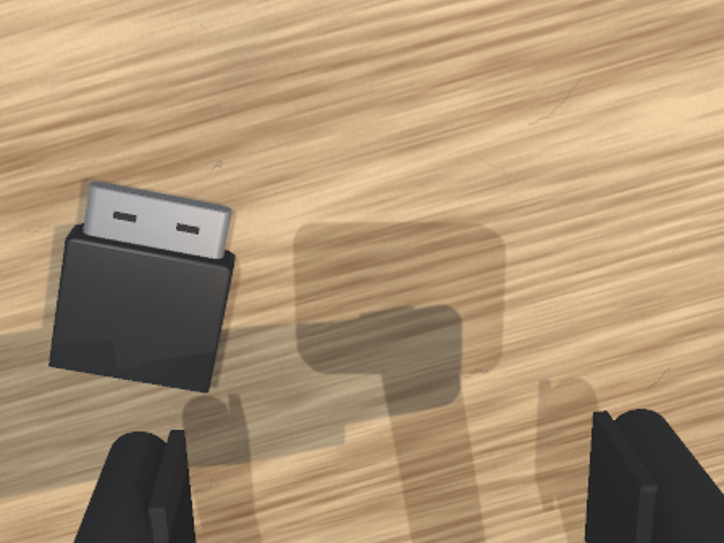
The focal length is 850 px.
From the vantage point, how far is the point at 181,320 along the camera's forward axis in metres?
0.167

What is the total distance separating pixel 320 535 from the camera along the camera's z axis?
200 mm

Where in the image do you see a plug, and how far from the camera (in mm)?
[144,288], 164 mm

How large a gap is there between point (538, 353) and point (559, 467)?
0.030 meters

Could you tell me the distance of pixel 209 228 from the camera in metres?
0.164

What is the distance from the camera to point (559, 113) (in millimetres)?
170

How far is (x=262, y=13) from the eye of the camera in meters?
0.157

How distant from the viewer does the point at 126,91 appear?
0.160 m

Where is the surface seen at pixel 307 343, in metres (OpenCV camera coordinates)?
(-0.012, 0.015, 0.182)

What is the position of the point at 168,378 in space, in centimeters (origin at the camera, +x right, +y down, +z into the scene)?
(-3.9, 2.2, 17.1)

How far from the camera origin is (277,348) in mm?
182

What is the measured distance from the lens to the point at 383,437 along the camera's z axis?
0.192 metres

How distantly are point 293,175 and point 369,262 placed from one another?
2.4 centimetres
